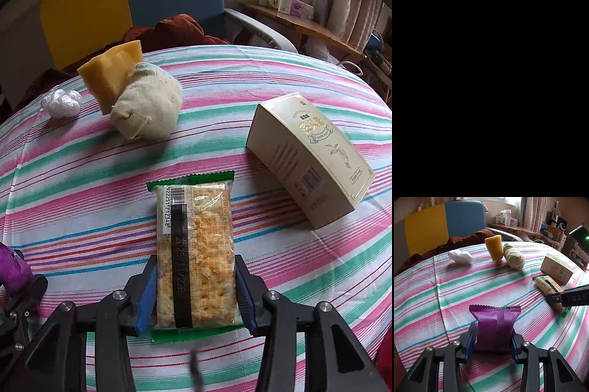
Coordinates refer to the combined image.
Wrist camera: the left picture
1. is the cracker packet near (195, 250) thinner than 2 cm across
no
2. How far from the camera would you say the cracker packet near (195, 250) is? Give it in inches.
around 4.1 in
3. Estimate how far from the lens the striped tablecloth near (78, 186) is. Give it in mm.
around 146 mm
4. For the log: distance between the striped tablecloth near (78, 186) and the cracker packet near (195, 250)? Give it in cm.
around 12.3 cm
